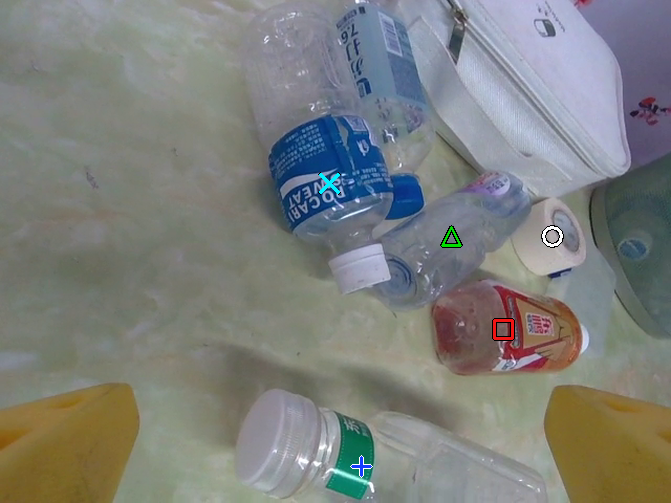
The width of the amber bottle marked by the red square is five centimetres.
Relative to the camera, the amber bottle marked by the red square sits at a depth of twenty-four centimetres.
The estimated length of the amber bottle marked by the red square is eleven centimetres.
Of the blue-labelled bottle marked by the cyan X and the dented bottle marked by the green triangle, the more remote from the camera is the dented bottle.
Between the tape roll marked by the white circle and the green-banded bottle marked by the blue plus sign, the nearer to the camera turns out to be the green-banded bottle.
